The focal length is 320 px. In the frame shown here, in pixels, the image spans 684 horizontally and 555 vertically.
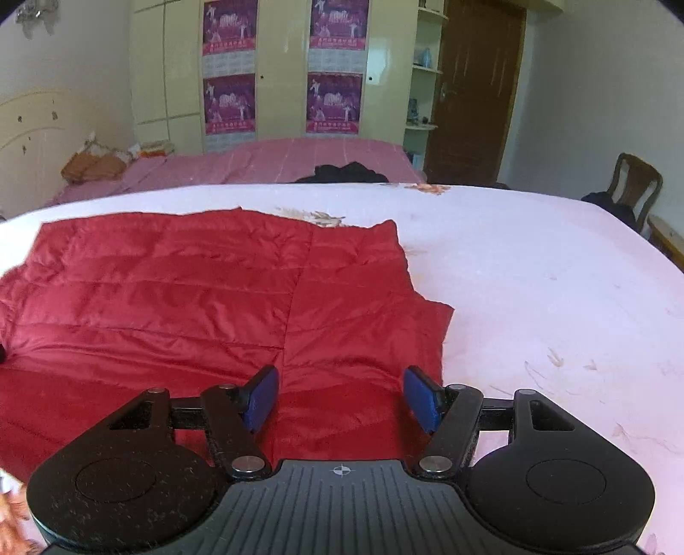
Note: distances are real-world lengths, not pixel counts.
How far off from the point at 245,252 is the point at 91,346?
0.528 ft

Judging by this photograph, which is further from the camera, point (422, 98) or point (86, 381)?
point (422, 98)

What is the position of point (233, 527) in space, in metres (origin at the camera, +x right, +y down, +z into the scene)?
(-0.019, 0.040, 0.041)

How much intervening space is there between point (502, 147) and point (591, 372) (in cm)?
312.8

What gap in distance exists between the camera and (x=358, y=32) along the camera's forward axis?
1.585 metres

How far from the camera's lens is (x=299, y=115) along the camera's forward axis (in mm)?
1951

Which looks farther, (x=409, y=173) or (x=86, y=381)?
(x=409, y=173)

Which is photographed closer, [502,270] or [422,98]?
[502,270]

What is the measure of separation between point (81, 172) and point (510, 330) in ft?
6.191

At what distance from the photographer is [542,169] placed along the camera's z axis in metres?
2.241

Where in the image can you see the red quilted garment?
(205,299)

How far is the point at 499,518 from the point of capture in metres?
0.042

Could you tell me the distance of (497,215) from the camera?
440mm

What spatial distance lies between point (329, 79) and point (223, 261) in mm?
2108

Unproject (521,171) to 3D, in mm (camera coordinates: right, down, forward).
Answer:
(1707, -1194, 2555)

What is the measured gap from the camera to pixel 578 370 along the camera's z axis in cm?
21.6

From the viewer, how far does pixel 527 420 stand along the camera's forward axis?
6.9 cm

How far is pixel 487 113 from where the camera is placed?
238.3 centimetres
